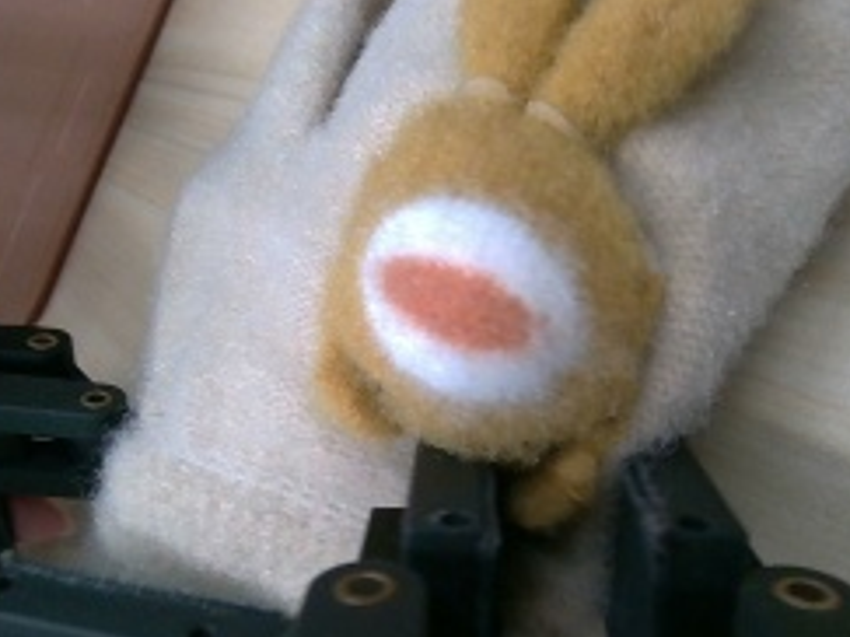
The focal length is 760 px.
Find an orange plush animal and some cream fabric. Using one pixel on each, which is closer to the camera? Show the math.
Orange plush animal: pixel (494, 285), depth ≈ 8.6 cm
Cream fabric: pixel (239, 491), depth ≈ 11.3 cm
Comparison: 8.6 < 11.3
Closer to the camera: orange plush animal
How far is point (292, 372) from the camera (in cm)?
10.9
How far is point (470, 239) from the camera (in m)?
0.086
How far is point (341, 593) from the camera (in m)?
0.066
